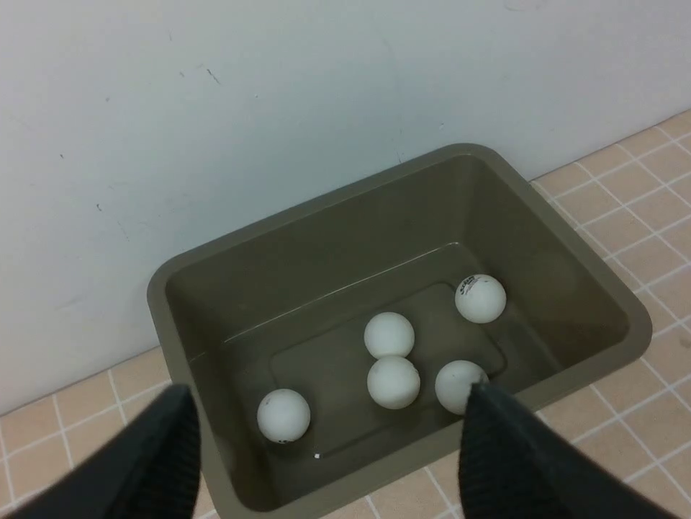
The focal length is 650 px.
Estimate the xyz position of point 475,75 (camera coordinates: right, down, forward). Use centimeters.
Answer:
(10.0, -14.2, 51.2)

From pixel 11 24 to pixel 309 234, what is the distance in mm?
263

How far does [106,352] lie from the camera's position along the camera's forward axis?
54.1 centimetres

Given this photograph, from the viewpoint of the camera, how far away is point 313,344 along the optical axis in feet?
1.802

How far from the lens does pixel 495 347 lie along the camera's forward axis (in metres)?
0.539

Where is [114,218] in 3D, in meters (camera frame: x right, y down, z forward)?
(-0.160, -0.029, 0.442)

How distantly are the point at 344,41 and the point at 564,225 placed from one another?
21.2 cm

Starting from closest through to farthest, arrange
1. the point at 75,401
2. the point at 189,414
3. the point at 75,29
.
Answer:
1. the point at 189,414
2. the point at 75,29
3. the point at 75,401

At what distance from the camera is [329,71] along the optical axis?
17.35 inches

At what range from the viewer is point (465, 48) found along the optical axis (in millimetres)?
486

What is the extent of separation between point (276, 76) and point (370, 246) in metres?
0.190

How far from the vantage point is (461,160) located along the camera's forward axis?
0.546 meters

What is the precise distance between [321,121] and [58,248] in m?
0.204

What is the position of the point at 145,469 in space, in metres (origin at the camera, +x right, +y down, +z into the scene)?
(-0.026, 0.027, 0.083)

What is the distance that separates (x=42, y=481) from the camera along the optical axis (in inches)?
19.33

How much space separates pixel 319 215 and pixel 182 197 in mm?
111

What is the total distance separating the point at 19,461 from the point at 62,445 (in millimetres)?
35

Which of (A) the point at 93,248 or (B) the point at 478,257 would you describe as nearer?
(A) the point at 93,248

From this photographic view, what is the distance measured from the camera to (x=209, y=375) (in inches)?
19.08

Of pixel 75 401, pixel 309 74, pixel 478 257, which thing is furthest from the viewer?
pixel 478 257

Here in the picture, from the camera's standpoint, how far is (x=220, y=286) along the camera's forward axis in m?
0.516

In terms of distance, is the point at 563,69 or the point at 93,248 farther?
the point at 563,69

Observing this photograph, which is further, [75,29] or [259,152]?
[259,152]
